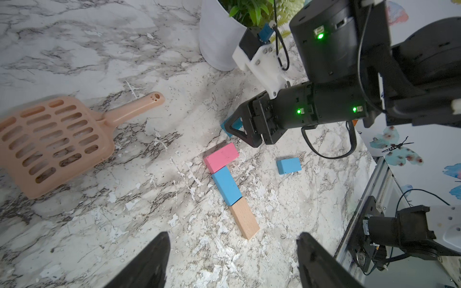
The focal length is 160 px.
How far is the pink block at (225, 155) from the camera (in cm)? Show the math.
Real size ≈ 6.2 cm
Edge pixels: (207, 166), (236, 149)
Apparent size = √((236 − 207)² + (166 − 149)²) = 34 px
Distance from the camera = focal length × real size / apparent size = 160 × 6.2 / 34 = 29.2 cm
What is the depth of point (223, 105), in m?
0.336
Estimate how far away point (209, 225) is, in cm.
26.0
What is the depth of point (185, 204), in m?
0.252
